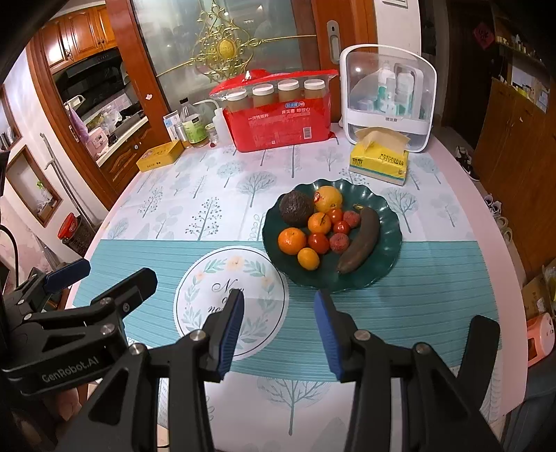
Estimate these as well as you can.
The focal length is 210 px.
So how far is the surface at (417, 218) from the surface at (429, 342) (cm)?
That's roughly 23.4 cm.
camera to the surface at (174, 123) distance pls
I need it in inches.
The depth is 25.7 in.
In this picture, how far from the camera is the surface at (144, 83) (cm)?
About 51.7 cm from the camera.
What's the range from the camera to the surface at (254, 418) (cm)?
About 20.5 cm from the camera.
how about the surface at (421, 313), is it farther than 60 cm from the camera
No.
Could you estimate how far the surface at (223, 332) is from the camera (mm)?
It's roughly 81 mm from the lens.
